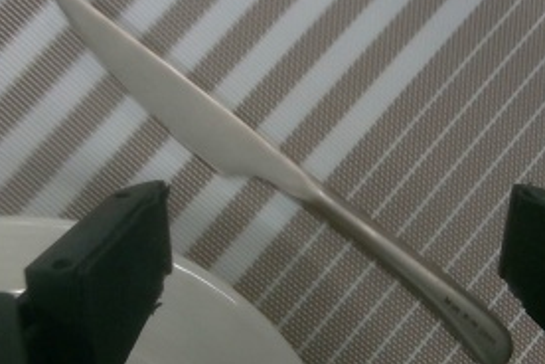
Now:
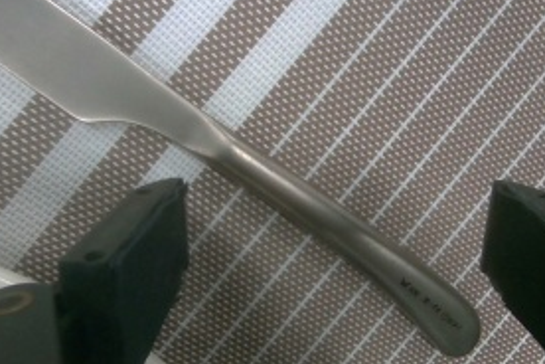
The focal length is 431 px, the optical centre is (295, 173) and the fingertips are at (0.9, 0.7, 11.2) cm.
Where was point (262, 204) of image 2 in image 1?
[339, 236]
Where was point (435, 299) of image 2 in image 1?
[473, 316]
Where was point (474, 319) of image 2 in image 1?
[507, 336]
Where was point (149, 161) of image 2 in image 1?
[261, 202]
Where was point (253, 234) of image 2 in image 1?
[332, 259]
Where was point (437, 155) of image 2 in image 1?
[474, 197]
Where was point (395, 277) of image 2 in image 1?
[440, 297]
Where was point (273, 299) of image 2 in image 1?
[345, 311]
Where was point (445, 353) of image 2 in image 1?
out of view
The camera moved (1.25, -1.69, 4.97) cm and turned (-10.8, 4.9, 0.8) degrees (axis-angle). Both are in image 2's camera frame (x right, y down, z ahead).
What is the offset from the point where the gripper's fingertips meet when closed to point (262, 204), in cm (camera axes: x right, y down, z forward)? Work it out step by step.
In image 1: (339, 236)
Lens distortion: small
Without the rotation = (339, 236) rotated by (10.8, -4.9, -0.8) degrees = (302, 154)
Disparity in y = 154 - 204 = -50 px
Pixels from centre = 154 - 173 = -19 px
Depth = (focal length * move down - pixels from centre * move ahead) / disparity = (431 * (-1.69) - (-19) * 4.97) / (-50) = (-728.39 - (-94.43)) / (-50) = -633.96 / (-50) = 12.7 cm
Right of the camera = (x - centre x) * depth / focal length = (262 - 295) * 12.7 / 431 = -1.0 cm
Down from the camera = (y - centre y) * depth / focal length = (204 - 173) * 12.7 / 431 = 0.9 cm
From the fingertips = (right, down, depth) - fingertips = (-1.0, 0.9, 12.7) - (0.9, 0.7, 11.2) = (-1.9, 0.2, 1.5) cm
Between the fingers? maybe
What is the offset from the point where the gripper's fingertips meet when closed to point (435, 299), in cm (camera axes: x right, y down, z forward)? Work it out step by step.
In image 1: (473, 316)
Lens distortion: small
Without the rotation = (473, 316) rotated by (10.8, -4.9, -0.8) degrees = (426, 225)
Disparity in y = 225 - 299 = -74 px
Pixels from centre = 225 - 173 = 52 px
Depth = (focal length * move down - pixels from centre * move ahead) / disparity = (431 * (-1.69) - 52 * 4.97) / (-74) = (-728.39 - 258.44) / (-74) = -986.83 / (-74) = 13.3 cm
Right of the camera = (x - centre x) * depth / focal length = (435 - 295) * 13.3 / 431 = 4.3 cm
Down from the camera = (y - centre y) * depth / focal length = (299 - 173) * 13.3 / 431 = 3.9 cm
From the fingertips = (right, down, depth) - fingertips = (4.3, 3.9, 13.3) - (0.9, 0.7, 11.2) = (3.4, 3.2, 2.1) cm
Between the fingers? no
